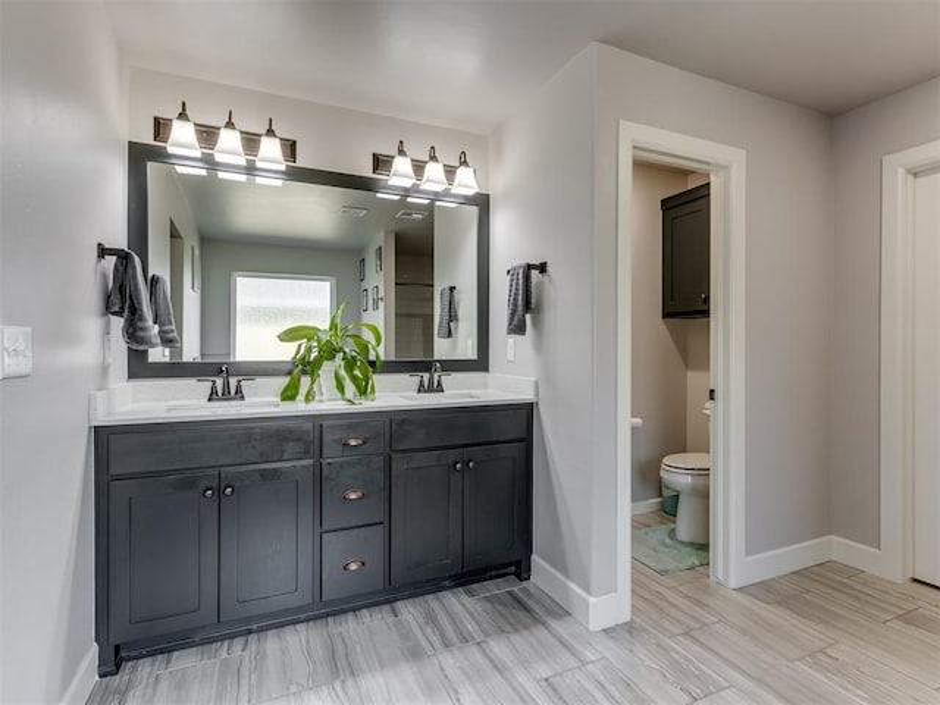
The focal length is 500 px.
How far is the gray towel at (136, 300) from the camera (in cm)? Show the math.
Edges: (119, 251), (142, 351)
Physical span ≈ 40.0 cm
Span in the image = sqrt((142 - 119)^2 + (351 - 251)^2) = 103 px
Depth = focal length * physical span / span in the image = 500 * 40.0 / 103 = 194.2 cm
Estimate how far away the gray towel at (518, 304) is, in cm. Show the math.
Edges: (519, 264), (518, 335)
Physical span ≈ 36.0 cm
Span in the image = sqrt((519 - 518)^2 + (335 - 264)^2) = 71 px
Depth = focal length * physical span / span in the image = 500 * 36.0 / 71 = 253.5 cm
